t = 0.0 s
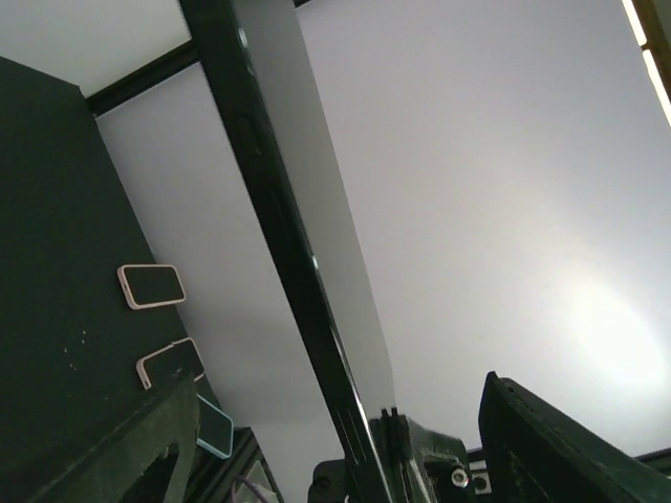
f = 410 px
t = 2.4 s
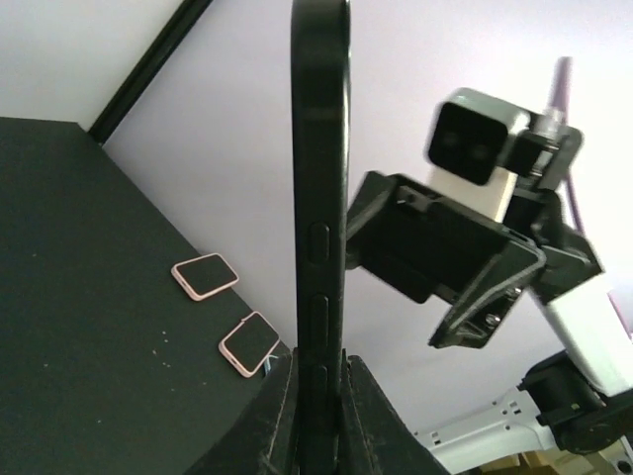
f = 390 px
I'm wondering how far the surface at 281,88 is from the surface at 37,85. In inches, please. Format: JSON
{"estimate_in": 15.9}
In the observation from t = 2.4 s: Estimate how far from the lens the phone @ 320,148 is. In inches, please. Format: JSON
{"estimate_in": 2.2}
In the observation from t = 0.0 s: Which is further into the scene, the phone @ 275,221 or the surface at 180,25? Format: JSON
{"estimate": "surface at 180,25"}
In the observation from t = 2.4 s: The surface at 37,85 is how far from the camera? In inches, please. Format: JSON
{"estimate_in": 24.6}
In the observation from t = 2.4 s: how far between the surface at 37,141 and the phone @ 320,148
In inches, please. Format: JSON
{"estimate_in": 30.0}
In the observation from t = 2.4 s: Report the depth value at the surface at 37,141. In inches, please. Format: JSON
{"estimate_in": 25.2}
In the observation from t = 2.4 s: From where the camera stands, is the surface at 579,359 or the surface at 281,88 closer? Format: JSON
{"estimate": "surface at 579,359"}
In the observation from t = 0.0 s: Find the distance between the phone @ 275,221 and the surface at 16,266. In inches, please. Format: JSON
{"estimate_in": 23.0}
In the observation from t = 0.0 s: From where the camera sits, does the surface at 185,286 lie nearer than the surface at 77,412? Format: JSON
{"estimate": false}
